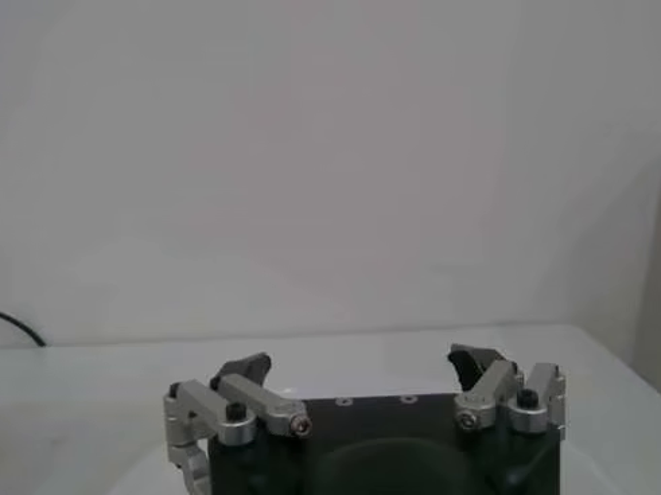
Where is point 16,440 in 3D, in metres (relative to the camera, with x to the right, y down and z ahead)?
(-0.285, 0.176, 0.400)

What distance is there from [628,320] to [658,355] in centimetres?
5.3

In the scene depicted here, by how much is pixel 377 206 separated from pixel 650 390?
13.03 inches

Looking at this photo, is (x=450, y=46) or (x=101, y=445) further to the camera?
(x=450, y=46)

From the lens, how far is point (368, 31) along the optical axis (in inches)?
19.27

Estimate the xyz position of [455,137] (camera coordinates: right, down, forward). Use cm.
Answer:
(14.5, -12.6, 51.1)

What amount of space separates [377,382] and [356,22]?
38.8 cm

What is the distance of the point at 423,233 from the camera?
1.786 ft

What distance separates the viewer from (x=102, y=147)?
0.549 metres

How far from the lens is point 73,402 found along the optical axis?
462 millimetres

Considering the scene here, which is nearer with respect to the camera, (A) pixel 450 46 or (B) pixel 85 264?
(A) pixel 450 46

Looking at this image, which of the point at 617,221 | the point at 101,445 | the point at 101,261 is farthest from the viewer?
the point at 101,261

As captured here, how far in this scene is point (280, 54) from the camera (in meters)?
0.504

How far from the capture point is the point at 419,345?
53.2cm

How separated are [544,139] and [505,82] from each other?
0.079 meters

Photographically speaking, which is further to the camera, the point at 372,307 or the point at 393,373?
the point at 372,307

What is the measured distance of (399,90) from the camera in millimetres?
503

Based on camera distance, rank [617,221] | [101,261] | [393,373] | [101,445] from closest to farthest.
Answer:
[101,445] → [393,373] → [617,221] → [101,261]

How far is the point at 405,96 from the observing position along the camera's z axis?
1.652 feet

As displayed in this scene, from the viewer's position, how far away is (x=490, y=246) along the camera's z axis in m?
0.542

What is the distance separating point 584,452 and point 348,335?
1.014 feet

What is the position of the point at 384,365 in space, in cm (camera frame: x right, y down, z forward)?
(6.0, 13.0, 48.7)

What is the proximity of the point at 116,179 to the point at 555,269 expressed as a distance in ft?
1.831
